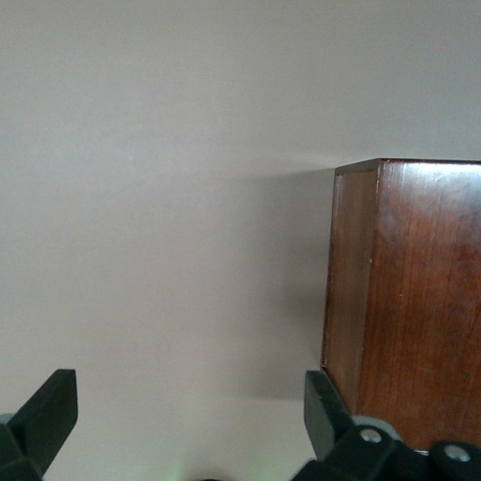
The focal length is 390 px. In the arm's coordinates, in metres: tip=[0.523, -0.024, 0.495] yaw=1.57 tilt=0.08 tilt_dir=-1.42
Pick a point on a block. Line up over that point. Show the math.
Block: at (428, 338)
Spot straight below the gripper: (233, 251)
Offset right in the picture ≈ 0.229 m
Offset up in the picture ≈ -0.078 m
Picture right, in the arm's axes = (cos(yaw), sin(yaw)) = (cos(1.57), sin(1.57)) = (0.001, 1.000)
Picture up, in the arm's axes = (-sin(yaw), cos(yaw)) = (-1.000, 0.001)
Move = offset right × picture right + offset up × picture up = 0.229 × (0.001, 1.000) + (-0.078) × (-1.000, 0.001) = (0.078, 0.229) m
Target = tip + move = (0.523, -0.024) + (0.078, 0.229) = (0.601, 0.205) m
Length of the move = √(0.078² + 0.229²) = 0.242 m
Lined up to begin with (within 0.02 m)? 0.242 ≥ 0.02, so no
